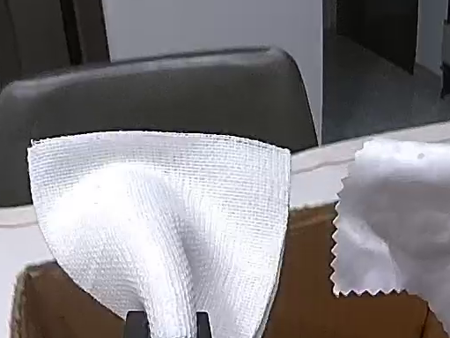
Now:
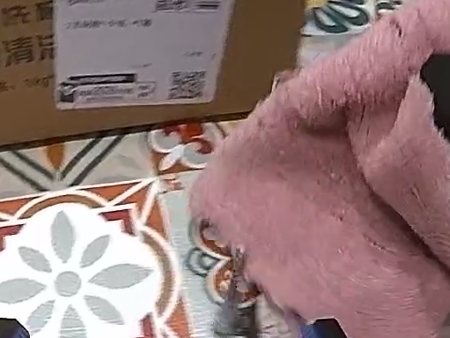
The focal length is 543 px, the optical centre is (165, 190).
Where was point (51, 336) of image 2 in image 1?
out of view
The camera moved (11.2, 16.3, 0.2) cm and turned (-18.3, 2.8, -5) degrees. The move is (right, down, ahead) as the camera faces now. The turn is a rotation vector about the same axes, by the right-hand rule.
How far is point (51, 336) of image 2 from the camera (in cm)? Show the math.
In image 1: out of view, so can't triangulate
Estimated depth ≈ 19.5 cm
